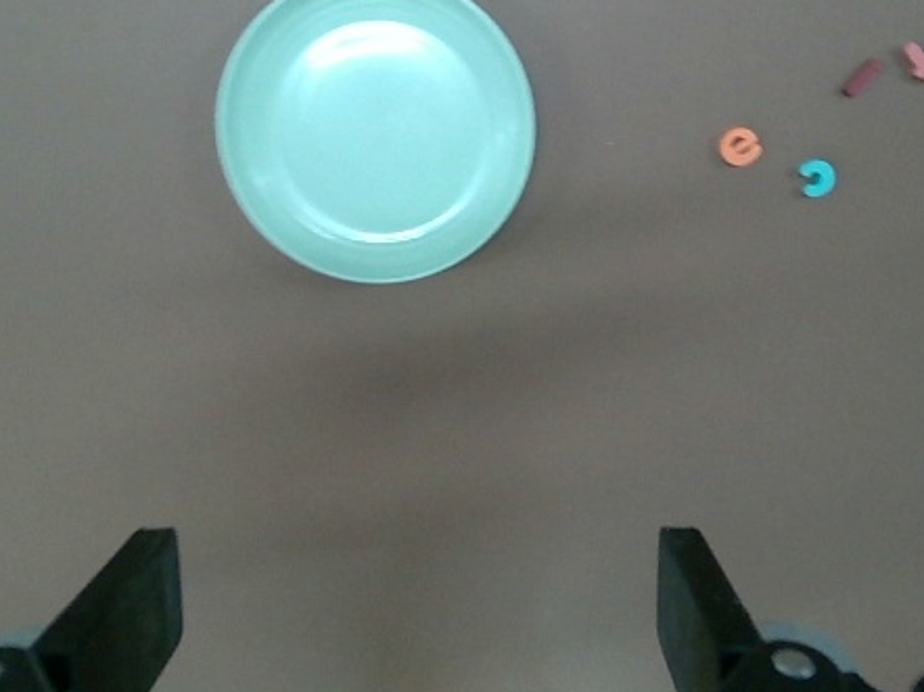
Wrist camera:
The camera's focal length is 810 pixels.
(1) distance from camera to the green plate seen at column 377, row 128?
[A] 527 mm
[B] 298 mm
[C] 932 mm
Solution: [A] 527 mm
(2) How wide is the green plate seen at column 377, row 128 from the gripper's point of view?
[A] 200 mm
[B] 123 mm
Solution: [A] 200 mm
